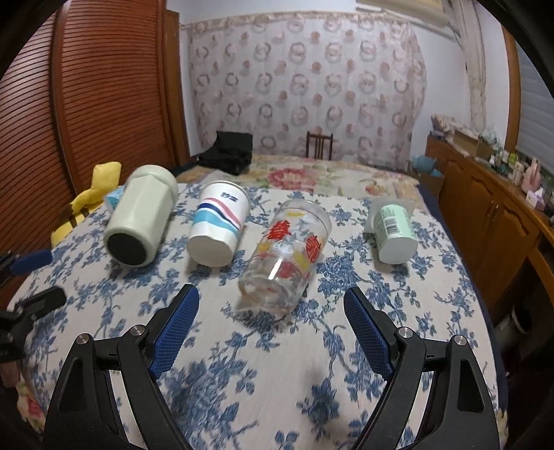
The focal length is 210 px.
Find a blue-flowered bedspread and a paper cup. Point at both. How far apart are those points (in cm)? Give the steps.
Blue-flowered bedspread: pixel (251, 381), depth: about 12.8 cm
Paper cup: pixel (224, 207), depth: about 22.6 cm
Gap in the image plane: about 14.2 cm
Depth gap = 22.6 - 12.8 = 9.8 cm
Total distance = sqrt(gap in the image plane^2 + depth gap^2) = sqrt(14.2^2 + 9.8^2) = 17.3 cm
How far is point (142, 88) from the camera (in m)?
0.80
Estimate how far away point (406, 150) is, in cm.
159.3
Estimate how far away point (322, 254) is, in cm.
24.0
